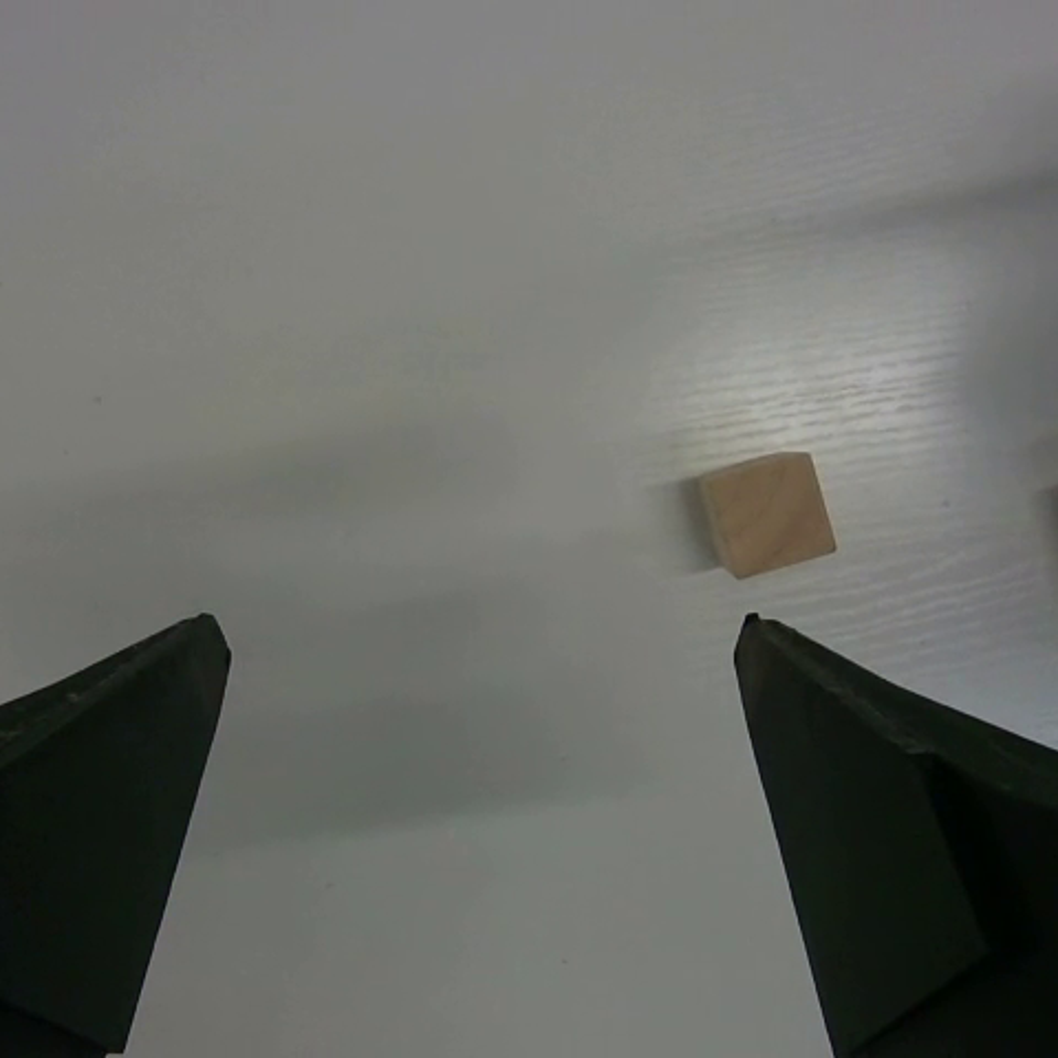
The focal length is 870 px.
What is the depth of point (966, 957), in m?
0.08
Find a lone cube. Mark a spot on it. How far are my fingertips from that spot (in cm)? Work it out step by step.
Where the fingertips would meet: pixel (476, 637), depth ≈ 14.9 cm
Lone cube: pixel (765, 512), depth ≈ 24.3 cm
Ahead = object depth - fingertip depth = 24.3 - 14.9 = 9.4 cm
Right of the fingertips ≈ 7.7 cm
Down from the fingertips ≈ -2.3 cm
Straight-line distance = √(ahead² + right² + down²) = √(9.4² + 7.7² + (-2.3)²) = 12.4 cm
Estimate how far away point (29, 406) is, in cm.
28.6
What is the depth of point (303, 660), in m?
0.29
